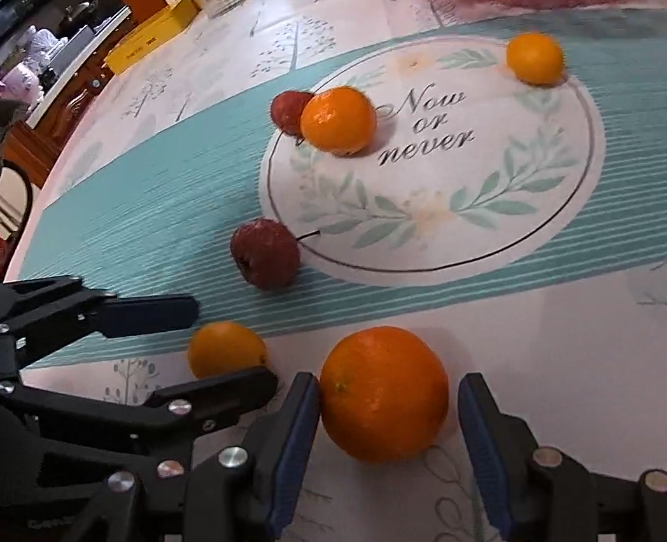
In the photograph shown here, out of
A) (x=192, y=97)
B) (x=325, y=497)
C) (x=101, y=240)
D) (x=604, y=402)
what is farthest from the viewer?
(x=192, y=97)

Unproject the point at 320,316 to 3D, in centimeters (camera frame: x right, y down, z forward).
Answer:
(-0.6, 2.1, 17.4)

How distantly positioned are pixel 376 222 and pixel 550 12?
0.786 ft

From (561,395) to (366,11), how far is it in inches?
14.16

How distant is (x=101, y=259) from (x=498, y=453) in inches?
12.49

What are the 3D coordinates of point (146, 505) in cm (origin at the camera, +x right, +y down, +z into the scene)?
(-4.2, 4.9, 6.6)

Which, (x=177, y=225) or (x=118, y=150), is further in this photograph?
(x=118, y=150)

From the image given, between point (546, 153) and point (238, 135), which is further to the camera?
point (238, 135)

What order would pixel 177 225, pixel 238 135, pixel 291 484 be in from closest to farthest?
pixel 291 484 → pixel 177 225 → pixel 238 135

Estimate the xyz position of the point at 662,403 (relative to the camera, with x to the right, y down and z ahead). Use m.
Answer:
(0.118, 0.049, 0.097)

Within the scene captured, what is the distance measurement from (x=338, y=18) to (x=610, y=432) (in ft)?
1.293

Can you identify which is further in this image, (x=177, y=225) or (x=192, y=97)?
(x=192, y=97)

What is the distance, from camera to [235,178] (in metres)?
0.249

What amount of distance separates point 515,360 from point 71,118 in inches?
67.47

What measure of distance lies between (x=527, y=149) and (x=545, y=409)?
0.127 metres

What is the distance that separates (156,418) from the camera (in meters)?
0.106

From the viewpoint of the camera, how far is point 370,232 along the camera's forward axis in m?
0.185

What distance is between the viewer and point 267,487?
0.237 feet

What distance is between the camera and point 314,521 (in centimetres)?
13.2

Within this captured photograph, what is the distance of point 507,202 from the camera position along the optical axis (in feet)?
0.534

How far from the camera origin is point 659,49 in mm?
168

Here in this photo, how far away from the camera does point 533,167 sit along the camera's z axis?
6.53 inches

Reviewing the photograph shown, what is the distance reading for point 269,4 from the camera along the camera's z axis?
440mm
